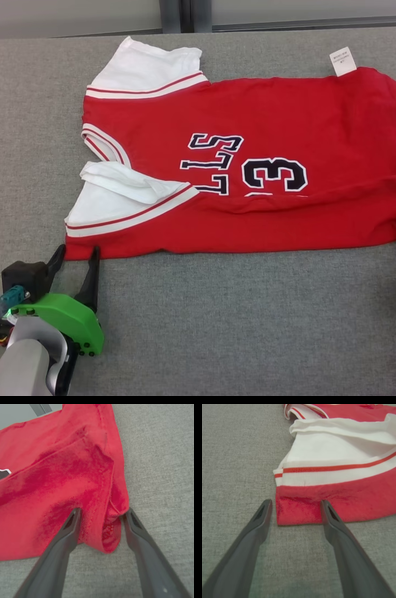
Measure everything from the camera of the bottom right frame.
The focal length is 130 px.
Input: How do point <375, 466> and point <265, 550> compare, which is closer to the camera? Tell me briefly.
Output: Point <265, 550>, it seems.
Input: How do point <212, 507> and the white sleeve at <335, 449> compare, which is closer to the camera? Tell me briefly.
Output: Point <212, 507>, it seems.
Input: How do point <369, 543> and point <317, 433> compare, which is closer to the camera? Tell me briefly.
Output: Point <369, 543>, it seems.
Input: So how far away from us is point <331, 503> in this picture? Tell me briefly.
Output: Approximately 10.9 cm.
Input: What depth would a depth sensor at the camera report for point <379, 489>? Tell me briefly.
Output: The camera is 11.9 cm from point <379, 489>.
